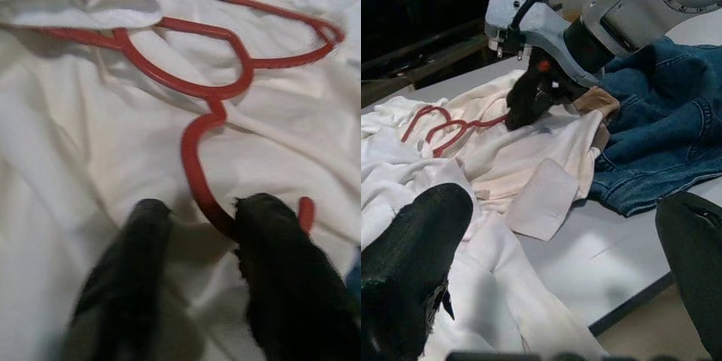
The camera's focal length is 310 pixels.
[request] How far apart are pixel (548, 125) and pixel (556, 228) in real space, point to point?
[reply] 13.7 centimetres.
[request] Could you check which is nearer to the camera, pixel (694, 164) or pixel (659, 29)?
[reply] Pixel (659, 29).
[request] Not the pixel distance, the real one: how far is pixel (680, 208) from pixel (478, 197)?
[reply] 24.8 centimetres.
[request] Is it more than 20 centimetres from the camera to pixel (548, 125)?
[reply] Yes.
